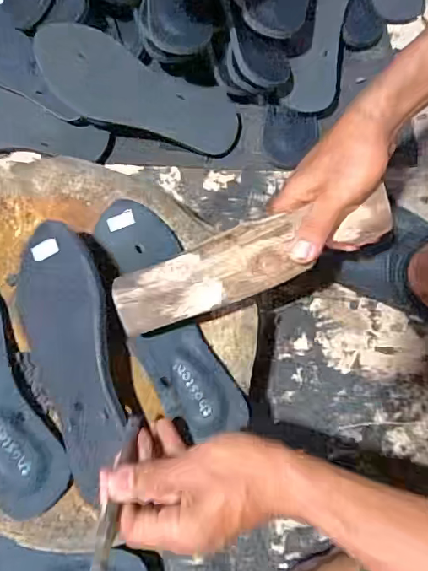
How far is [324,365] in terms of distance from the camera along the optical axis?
1.786ft

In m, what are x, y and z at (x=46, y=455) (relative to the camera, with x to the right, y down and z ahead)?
(-0.145, 0.145, 0.436)

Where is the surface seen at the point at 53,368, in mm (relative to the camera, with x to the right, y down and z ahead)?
(-145, 73, 444)

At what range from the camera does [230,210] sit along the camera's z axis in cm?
56.1

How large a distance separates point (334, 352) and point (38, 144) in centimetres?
40.4

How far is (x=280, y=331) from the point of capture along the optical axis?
1.803 feet

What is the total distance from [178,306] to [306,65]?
335 millimetres

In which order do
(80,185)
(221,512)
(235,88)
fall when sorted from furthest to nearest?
(235,88), (80,185), (221,512)

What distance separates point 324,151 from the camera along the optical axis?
397 mm

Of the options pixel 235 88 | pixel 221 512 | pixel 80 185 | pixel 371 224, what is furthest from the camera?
pixel 235 88

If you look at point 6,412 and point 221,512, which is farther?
point 6,412

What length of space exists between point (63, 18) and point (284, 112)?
26.7cm

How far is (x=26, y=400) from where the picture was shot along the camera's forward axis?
0.444 m

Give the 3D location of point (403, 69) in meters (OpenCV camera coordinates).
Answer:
(0.143, -0.164, 0.357)

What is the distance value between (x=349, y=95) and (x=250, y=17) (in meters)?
0.171

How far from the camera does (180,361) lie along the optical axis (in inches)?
17.86

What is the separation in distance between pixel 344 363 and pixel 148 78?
380 mm

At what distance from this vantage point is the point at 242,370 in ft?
1.518

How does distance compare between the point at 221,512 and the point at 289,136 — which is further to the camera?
the point at 289,136

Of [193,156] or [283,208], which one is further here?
[193,156]

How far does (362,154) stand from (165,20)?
0.265 metres

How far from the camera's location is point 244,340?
1.533ft

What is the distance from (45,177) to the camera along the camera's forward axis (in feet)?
1.545
